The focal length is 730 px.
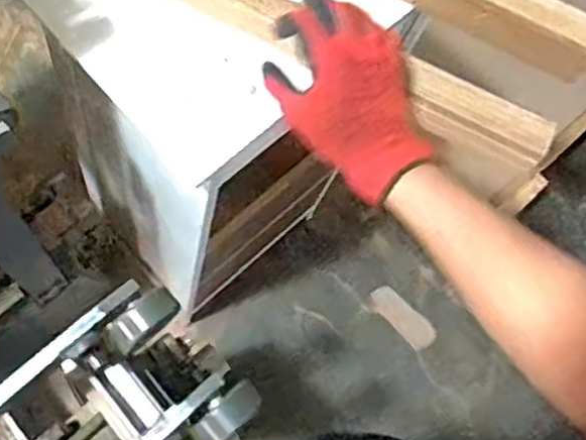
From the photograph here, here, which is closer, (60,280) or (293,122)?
(293,122)

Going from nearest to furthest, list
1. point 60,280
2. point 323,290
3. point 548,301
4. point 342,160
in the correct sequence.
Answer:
point 548,301
point 342,160
point 60,280
point 323,290

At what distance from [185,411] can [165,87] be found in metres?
0.32

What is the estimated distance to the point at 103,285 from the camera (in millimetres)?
1248

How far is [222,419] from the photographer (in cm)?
55.3

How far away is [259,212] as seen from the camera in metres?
1.35

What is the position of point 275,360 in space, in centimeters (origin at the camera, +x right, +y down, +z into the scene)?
(-4.3, 27.3, 148.1)

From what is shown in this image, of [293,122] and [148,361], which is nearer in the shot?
[293,122]

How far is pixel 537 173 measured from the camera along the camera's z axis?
152.1 centimetres

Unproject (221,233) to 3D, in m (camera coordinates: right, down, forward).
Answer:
(-0.138, 0.024, 1.360)

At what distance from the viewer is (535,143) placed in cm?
67.2

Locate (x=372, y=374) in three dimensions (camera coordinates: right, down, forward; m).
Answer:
(0.141, 0.291, 1.477)

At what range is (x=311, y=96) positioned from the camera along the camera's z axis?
23.11 inches

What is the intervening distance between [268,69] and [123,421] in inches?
13.00

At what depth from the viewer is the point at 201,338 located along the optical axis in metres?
1.44

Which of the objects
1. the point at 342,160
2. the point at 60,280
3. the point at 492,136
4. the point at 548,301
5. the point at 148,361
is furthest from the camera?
the point at 60,280

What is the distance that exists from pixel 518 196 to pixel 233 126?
94.4cm

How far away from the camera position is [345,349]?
1482mm

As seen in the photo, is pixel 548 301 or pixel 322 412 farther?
pixel 322 412

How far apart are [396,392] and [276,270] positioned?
0.32 meters

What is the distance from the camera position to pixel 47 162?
164.1cm

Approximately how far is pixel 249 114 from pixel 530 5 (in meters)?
0.28

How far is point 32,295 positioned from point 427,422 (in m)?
0.81
